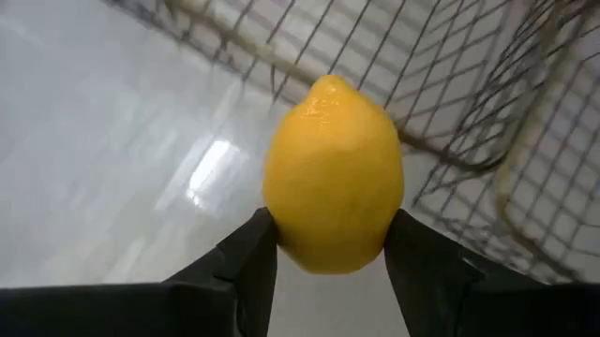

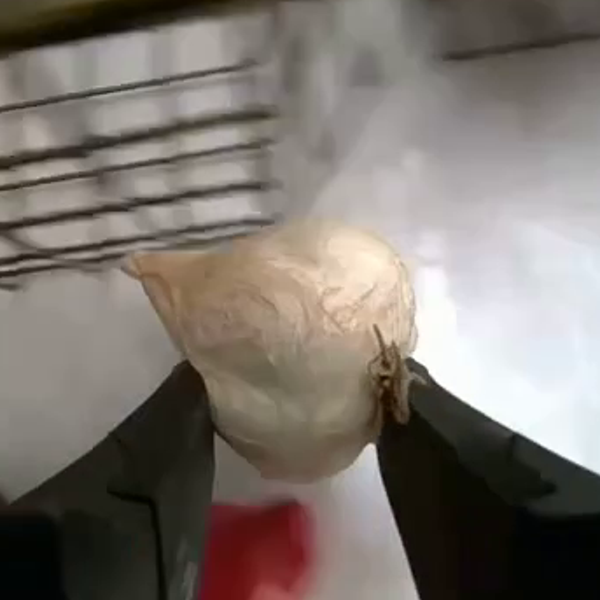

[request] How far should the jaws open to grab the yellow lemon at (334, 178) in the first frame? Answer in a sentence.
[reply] Width-wise, the yellow lemon at (334, 178) in the first frame comes in at 1.8 inches.
